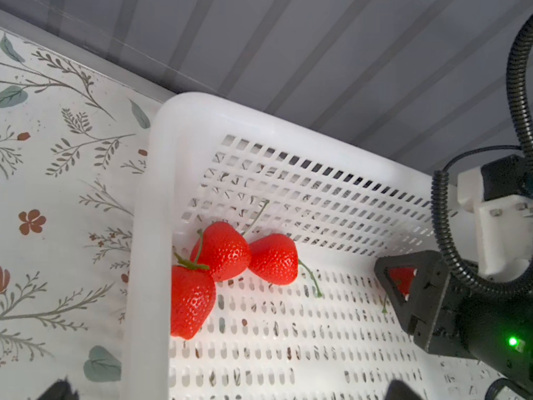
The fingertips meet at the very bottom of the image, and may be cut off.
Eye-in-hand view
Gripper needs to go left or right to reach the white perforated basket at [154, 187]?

left

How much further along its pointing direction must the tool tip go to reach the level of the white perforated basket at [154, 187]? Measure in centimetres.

8.4

